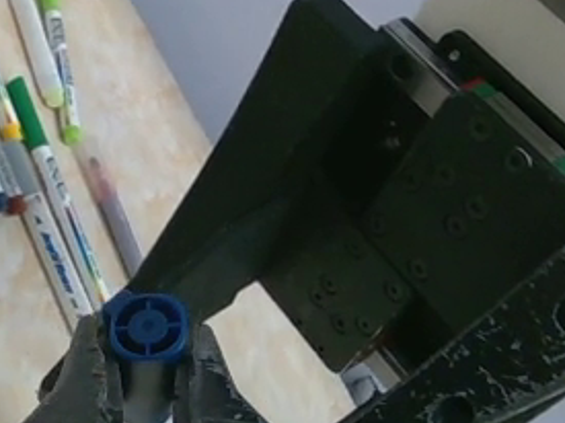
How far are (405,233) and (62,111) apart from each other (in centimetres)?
31.0

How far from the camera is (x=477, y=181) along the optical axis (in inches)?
7.08

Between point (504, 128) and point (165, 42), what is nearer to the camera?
point (504, 128)

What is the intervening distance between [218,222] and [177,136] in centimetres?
43.0

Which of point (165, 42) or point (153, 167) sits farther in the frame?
point (165, 42)

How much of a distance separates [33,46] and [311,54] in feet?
1.06

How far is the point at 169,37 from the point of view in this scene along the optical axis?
27.81 inches

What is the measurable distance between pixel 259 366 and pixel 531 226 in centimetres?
41.1

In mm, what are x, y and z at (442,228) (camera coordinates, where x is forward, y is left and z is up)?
(190, -35, -4)

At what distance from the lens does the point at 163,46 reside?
708 mm

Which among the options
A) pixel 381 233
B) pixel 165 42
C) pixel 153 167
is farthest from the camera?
pixel 165 42

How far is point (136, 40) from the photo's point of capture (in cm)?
62.5

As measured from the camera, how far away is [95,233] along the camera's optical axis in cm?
44.2

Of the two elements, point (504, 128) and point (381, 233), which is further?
point (381, 233)

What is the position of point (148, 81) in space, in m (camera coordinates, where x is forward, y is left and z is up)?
(0.611, 0.103, 0.100)

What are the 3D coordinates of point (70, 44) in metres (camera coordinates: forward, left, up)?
(0.519, 0.140, 0.111)

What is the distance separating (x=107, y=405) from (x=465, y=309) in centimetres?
11.3

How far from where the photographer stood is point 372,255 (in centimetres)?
20.9

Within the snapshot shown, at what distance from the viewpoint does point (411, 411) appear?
6.85 inches

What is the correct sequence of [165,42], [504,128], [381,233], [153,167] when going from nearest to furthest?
[504,128] → [381,233] → [153,167] → [165,42]

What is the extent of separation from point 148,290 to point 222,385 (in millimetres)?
91

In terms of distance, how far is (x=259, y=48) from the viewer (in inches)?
27.53

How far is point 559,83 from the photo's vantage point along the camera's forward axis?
175 millimetres
